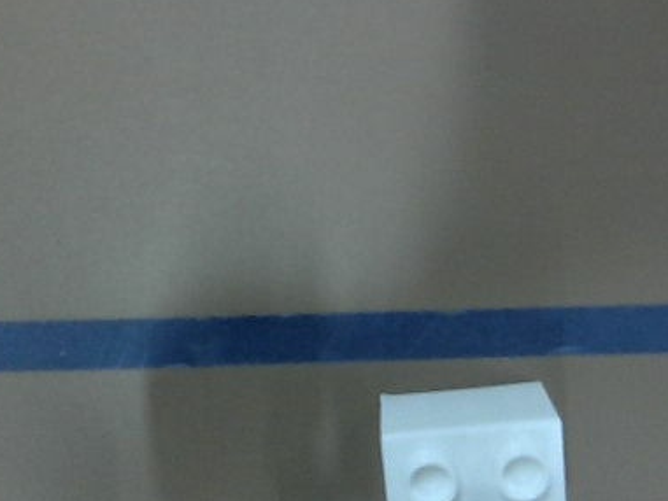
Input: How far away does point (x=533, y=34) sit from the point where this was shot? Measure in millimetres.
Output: roughly 148mm
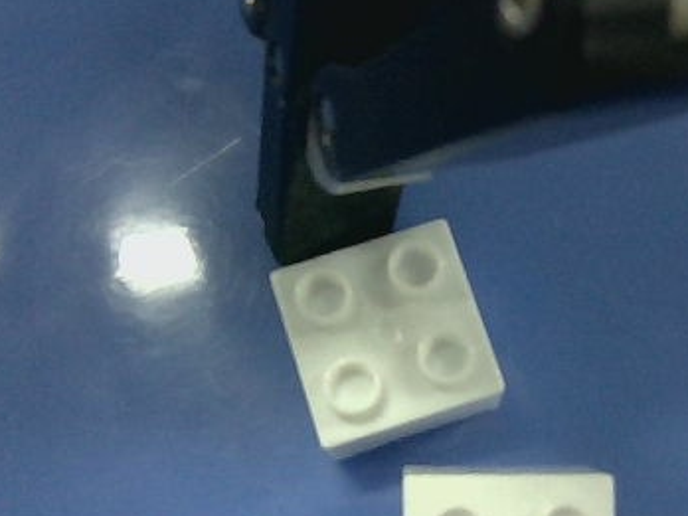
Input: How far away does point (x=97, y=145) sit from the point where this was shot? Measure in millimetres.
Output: roughly 188mm
